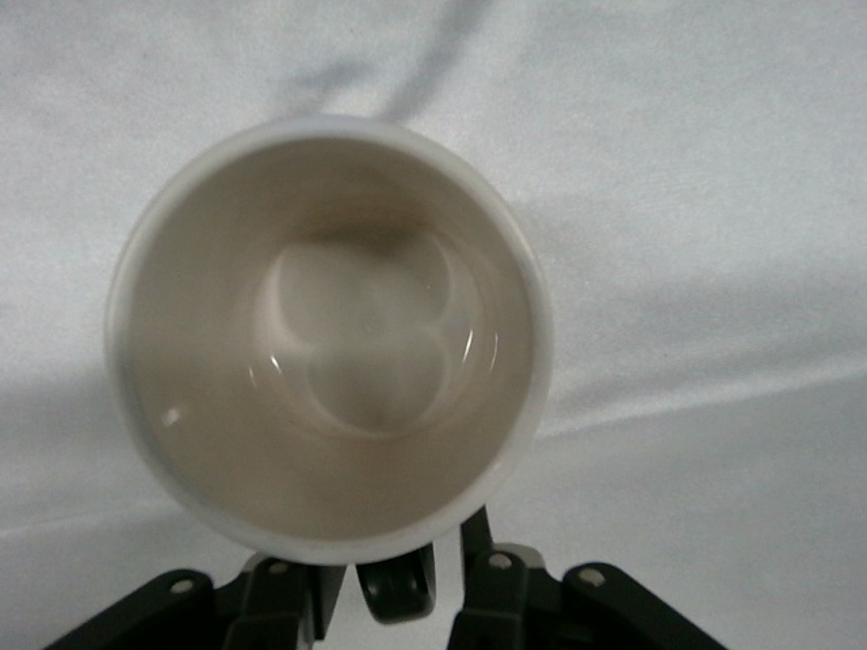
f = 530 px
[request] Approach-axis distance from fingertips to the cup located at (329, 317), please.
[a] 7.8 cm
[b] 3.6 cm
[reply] b
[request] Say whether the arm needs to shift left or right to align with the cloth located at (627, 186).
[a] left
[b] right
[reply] b
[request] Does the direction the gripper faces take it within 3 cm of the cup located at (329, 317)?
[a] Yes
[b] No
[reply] b
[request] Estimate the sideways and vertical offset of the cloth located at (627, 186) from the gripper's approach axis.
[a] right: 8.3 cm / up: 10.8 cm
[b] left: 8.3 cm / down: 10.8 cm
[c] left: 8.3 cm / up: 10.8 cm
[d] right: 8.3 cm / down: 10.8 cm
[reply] a
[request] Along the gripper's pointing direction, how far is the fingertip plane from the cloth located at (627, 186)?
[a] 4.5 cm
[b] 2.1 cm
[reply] a
